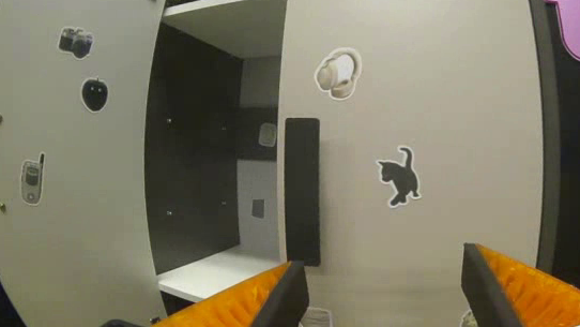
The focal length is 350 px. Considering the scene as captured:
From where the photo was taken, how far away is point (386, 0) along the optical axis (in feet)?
0.923

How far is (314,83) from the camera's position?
313 millimetres

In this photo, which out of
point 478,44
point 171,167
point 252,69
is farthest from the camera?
point 252,69

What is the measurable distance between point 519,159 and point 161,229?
512 mm

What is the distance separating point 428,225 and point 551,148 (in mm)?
135

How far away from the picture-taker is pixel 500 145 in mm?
249

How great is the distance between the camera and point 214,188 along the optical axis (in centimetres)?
66.7

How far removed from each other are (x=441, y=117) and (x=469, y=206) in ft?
0.302

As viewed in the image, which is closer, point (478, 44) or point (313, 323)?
point (478, 44)

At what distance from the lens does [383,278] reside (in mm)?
297

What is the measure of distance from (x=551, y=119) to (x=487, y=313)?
0.754 feet

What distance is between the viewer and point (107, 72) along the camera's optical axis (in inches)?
15.35

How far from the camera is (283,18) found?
0.452 metres

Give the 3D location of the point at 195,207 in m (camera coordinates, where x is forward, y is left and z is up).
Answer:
(0.616, 0.177, -0.094)

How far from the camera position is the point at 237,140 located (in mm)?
734

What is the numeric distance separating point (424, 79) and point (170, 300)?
22.03 inches

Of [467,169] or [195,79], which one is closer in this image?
[467,169]

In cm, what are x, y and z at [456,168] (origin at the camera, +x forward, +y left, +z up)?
(26.5, -13.9, -0.8)

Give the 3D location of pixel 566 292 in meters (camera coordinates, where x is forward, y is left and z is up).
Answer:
(0.080, -0.087, -0.055)

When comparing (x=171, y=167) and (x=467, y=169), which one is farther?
(x=171, y=167)

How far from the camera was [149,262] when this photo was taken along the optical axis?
496 millimetres

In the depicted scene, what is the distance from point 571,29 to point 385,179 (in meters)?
0.736

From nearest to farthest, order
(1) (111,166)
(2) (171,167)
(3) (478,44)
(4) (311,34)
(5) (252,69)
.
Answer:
(3) (478,44) → (4) (311,34) → (1) (111,166) → (2) (171,167) → (5) (252,69)
